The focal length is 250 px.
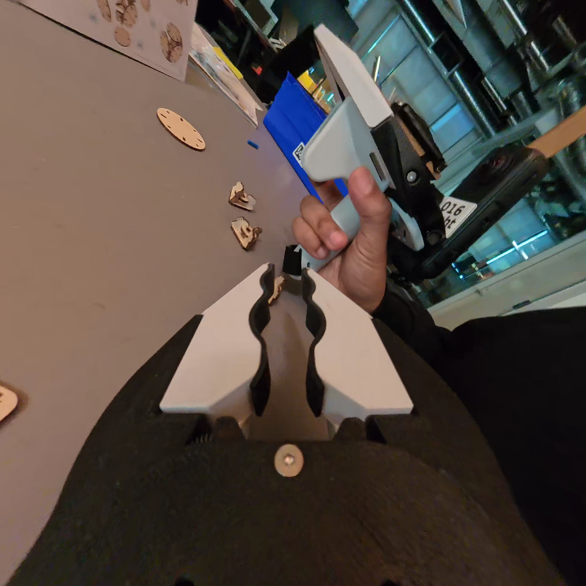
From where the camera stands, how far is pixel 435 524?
0.138 feet

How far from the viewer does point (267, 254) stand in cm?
26.8

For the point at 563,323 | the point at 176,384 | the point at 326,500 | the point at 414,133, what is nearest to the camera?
the point at 326,500

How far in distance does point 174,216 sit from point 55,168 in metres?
0.069

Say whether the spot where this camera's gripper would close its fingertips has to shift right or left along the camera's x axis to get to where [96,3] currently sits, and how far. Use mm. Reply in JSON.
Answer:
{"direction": "left", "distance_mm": 184}

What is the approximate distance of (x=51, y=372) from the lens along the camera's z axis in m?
0.098

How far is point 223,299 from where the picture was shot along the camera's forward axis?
104 mm

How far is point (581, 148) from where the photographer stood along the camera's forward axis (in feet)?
8.980

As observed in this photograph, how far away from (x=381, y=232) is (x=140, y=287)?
16.8 centimetres

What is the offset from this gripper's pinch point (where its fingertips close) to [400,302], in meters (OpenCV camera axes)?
(0.123, 0.025, 0.128)

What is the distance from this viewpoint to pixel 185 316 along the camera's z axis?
0.155 metres

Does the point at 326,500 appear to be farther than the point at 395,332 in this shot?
No

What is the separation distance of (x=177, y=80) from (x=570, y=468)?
0.568 metres

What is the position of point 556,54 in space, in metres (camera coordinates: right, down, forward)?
(3.129, -2.825, 2.916)

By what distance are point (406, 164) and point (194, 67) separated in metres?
0.461

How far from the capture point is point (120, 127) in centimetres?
20.4

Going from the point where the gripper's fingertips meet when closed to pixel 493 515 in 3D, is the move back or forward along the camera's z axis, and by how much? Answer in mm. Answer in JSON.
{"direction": "back", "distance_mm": 107}

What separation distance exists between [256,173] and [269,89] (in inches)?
90.37

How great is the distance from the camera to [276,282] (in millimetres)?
247

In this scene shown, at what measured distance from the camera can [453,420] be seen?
0.061 metres

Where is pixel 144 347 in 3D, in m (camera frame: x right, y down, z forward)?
(-0.077, 0.028, 0.128)

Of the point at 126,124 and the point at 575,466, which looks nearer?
the point at 575,466

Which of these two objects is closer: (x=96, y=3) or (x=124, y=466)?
(x=124, y=466)

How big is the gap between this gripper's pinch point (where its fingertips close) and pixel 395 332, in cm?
18.5

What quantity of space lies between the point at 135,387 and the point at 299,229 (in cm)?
16.7

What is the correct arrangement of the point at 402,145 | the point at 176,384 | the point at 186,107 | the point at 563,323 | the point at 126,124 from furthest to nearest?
the point at 186,107
the point at 563,323
the point at 126,124
the point at 402,145
the point at 176,384

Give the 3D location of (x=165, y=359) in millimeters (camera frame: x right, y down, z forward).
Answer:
(-40, 21, 77)
